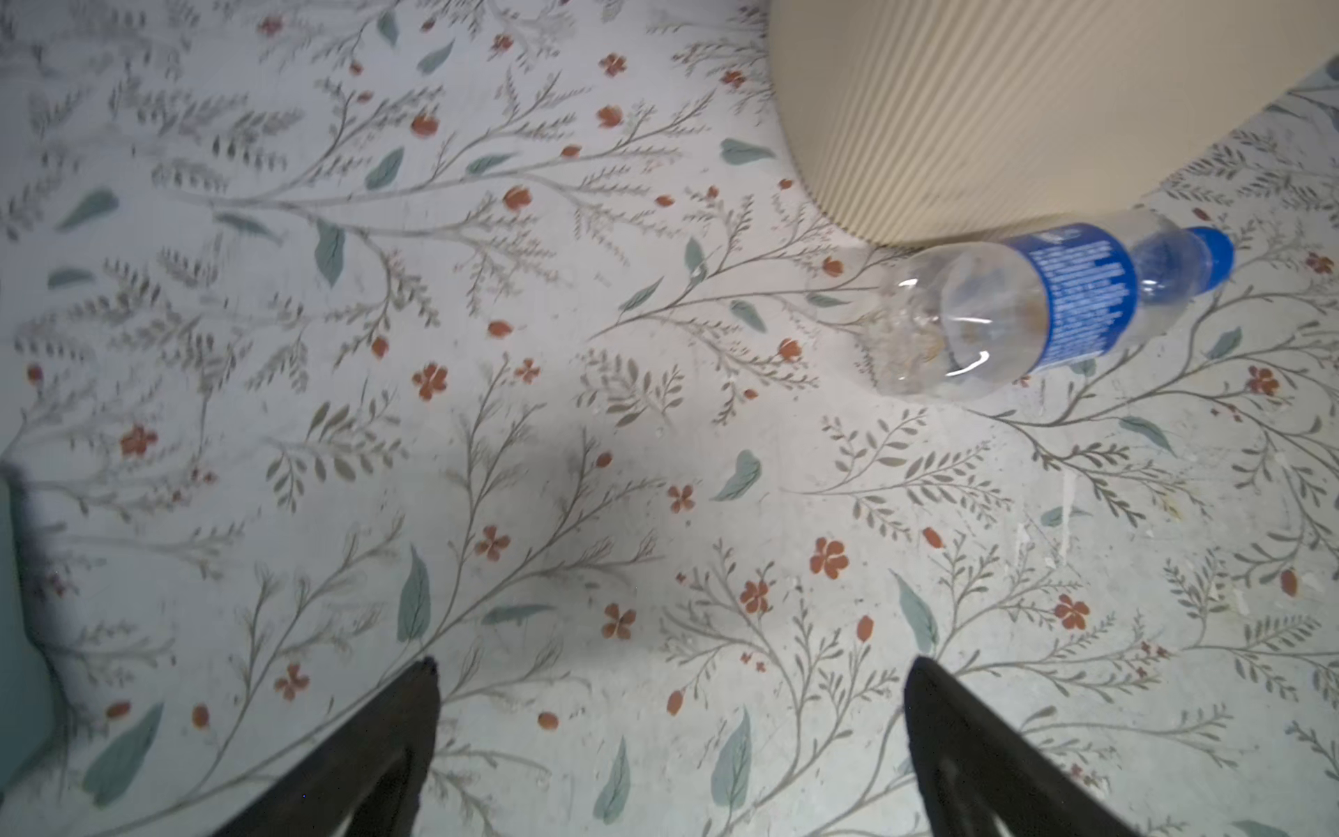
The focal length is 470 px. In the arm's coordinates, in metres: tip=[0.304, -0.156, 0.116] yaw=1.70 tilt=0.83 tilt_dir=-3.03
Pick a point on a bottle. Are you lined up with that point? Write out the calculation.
Bottle: pixel (987, 312)
Spot straight below the gripper: (661, 650)
Error right in the image ≈ 0.133 m
Error up in the image ≈ 0.120 m
Image right, in the arm's axes = (cos(yaw), sin(yaw)) = (cos(1.70), sin(1.70)) = (-0.129, 0.992)
Image up, in the arm's axes = (-sin(yaw), cos(yaw)) = (-0.992, -0.129)
Move = error right × image right + error up × image up = 0.133 × (-0.129, 0.992) + 0.120 × (-0.992, -0.129) = (-0.136, 0.116) m
Target = tip + move = (0.304, -0.156) + (-0.136, 0.116) = (0.168, -0.040) m
Distance to move = √((-0.136)² + 0.116²) = 0.179 m
Lined up (within 0.02 m)? 0.179 ≥ 0.02, so no
